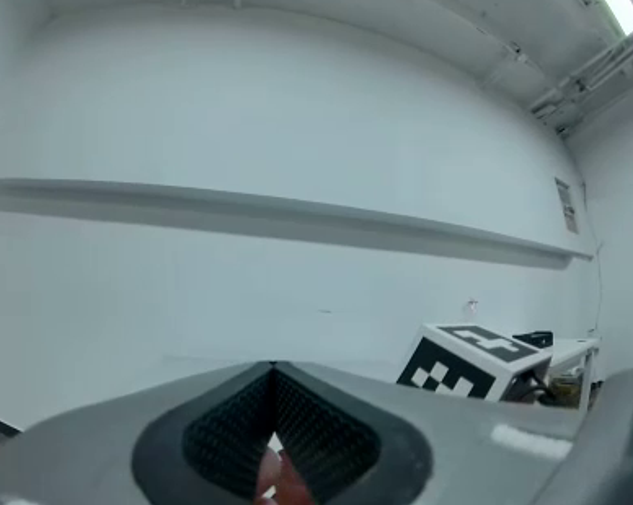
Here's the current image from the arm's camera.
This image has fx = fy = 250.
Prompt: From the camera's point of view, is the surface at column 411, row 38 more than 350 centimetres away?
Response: Nope

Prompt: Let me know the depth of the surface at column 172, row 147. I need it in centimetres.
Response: Roughly 90.8 centimetres

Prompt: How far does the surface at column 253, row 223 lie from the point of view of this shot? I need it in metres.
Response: Roughly 1.100 metres

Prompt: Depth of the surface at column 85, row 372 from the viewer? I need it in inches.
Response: Roughly 29.3 inches

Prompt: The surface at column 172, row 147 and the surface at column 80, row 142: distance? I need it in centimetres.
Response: Roughly 48.7 centimetres

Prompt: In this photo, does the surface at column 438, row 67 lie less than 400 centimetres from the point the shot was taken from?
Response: Yep

